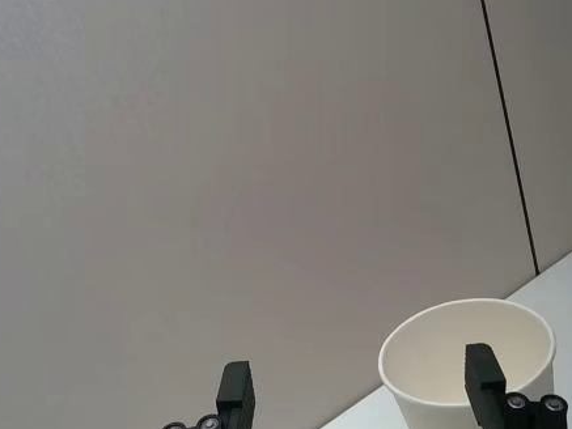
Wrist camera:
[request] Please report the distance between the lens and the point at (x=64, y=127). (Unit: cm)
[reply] 30.5 cm
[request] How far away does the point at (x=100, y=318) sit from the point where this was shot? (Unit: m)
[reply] 0.327 m
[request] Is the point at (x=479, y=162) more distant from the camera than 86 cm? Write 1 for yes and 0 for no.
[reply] 0
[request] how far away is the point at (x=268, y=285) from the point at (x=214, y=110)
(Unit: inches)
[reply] 5.0 in
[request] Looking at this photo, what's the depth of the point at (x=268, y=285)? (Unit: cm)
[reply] 37.3 cm
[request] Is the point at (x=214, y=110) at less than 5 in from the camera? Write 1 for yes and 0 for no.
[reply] 0
